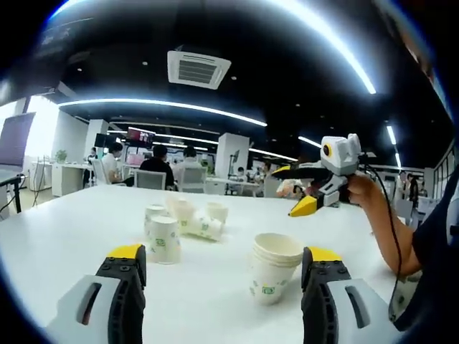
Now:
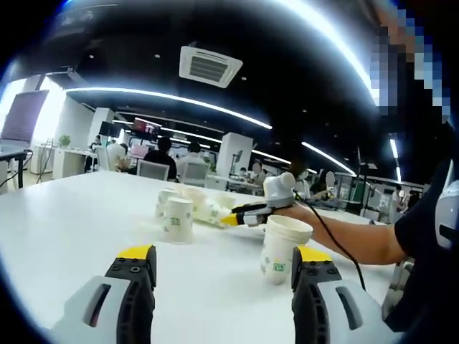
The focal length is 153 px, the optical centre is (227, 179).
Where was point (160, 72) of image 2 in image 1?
[149, 79]
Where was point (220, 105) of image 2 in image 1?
[213, 107]
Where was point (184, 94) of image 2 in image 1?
[176, 99]
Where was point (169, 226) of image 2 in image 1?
[155, 246]
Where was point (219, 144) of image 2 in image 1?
[216, 145]
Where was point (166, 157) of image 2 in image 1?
[162, 164]
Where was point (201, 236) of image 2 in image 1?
[190, 253]
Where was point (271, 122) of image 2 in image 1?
[266, 119]
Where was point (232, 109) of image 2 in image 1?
[226, 110]
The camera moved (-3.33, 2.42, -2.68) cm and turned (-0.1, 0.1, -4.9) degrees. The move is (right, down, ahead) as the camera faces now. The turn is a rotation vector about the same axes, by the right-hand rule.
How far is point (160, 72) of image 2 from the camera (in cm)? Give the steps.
Same point in image 1: (149, 79)
Lens distortion: too large to triangulate
Estimated depth ≈ 232.0 cm
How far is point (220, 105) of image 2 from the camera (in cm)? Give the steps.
Same point in image 1: (213, 107)
Lens distortion: too large to triangulate
Estimated depth ≈ 366.2 cm
